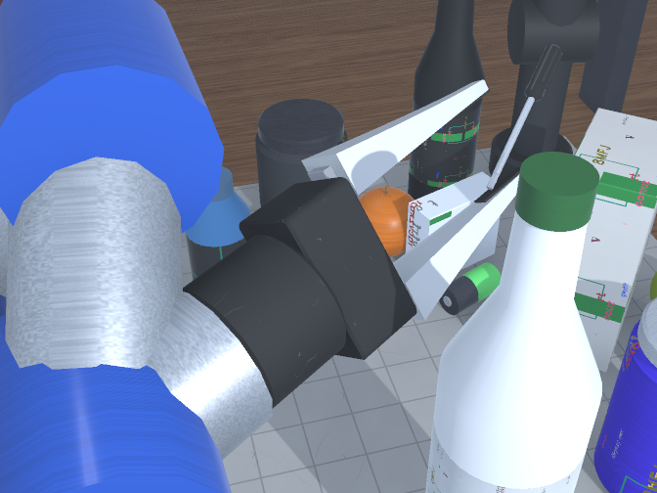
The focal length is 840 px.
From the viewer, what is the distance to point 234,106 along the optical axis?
2.636 m

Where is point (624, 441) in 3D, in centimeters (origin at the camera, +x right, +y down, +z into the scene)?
(18.4, 12.1, 52.2)

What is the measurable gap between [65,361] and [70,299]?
0.026 meters

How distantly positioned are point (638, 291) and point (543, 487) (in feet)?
1.208

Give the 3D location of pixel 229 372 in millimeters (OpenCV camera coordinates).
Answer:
(-43, 55, 370)

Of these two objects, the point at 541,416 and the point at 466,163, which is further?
the point at 466,163

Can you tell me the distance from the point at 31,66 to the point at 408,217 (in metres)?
0.391

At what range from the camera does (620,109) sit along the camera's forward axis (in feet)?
8.346

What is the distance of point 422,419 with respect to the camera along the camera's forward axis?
0.610 m

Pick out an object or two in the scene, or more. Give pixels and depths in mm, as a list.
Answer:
- battery (470,289): 683 mm
- bottle (524,352): 356 mm
- screwdriver (533,95): 522 mm

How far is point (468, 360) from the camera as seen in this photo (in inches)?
14.78

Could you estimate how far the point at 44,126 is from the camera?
1.170 feet

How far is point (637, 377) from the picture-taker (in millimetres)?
491

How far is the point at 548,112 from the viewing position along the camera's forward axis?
77.8cm

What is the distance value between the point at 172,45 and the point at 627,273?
0.349 meters

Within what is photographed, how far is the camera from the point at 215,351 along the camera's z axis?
1.211ft
